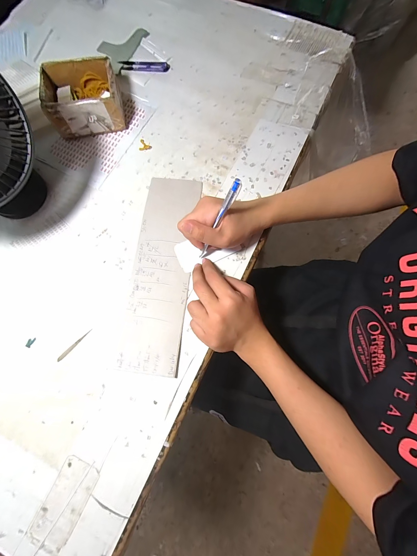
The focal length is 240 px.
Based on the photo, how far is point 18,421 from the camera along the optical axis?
326 millimetres

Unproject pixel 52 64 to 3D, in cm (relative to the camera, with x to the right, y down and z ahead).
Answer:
(-27.5, -37.5, 41.8)

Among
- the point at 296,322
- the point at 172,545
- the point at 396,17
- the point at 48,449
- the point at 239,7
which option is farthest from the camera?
the point at 396,17

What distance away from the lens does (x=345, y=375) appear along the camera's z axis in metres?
0.32

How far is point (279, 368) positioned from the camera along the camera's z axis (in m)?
0.32

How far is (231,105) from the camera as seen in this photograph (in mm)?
458

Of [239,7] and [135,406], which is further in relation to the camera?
[239,7]

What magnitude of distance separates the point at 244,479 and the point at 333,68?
1444 millimetres

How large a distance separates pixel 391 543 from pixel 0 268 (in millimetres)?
586

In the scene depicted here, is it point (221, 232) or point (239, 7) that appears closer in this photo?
point (221, 232)

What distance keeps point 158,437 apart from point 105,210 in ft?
1.18

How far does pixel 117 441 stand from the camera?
317 millimetres

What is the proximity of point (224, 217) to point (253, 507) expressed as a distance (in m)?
1.34

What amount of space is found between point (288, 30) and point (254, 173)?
0.36 m

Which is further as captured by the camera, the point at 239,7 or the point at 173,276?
the point at 239,7

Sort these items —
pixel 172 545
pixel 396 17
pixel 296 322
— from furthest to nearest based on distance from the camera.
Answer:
pixel 396 17 > pixel 172 545 > pixel 296 322

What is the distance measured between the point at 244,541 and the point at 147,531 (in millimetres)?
407

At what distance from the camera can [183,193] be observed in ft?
1.35

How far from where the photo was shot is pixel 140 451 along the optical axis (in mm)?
314

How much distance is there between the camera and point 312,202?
341 mm

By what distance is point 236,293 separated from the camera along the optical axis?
318 millimetres

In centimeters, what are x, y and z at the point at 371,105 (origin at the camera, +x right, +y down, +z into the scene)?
(103.9, -110.3, 151.5)

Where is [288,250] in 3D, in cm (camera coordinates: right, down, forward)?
(44.2, -14.9, 130.9)
